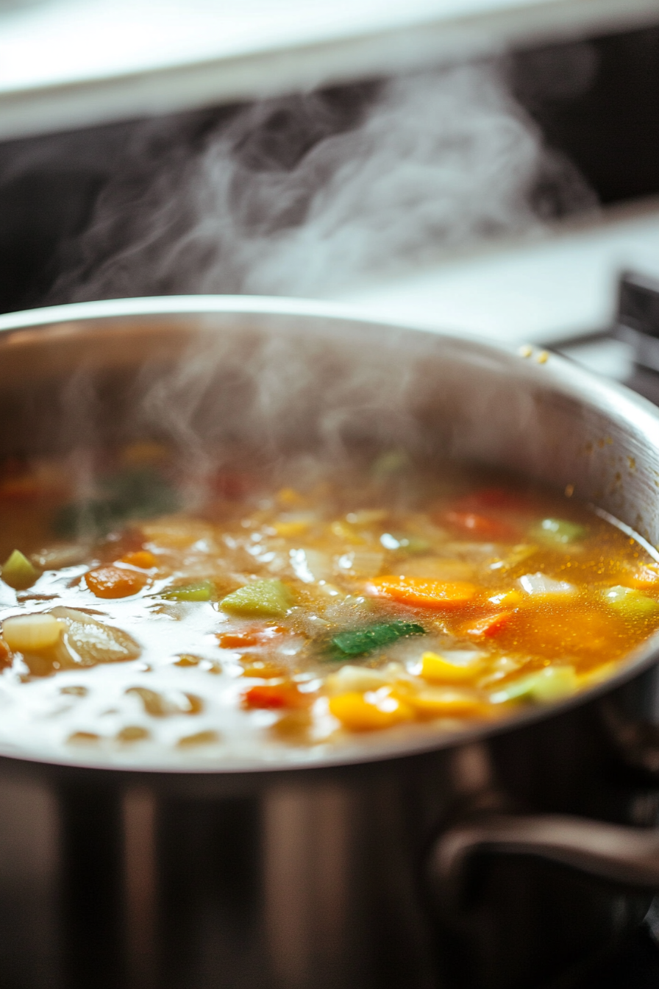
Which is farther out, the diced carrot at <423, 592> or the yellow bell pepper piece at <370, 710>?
The diced carrot

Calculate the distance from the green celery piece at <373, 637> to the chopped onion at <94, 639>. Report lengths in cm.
8.2 centimetres

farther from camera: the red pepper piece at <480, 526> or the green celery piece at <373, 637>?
The red pepper piece

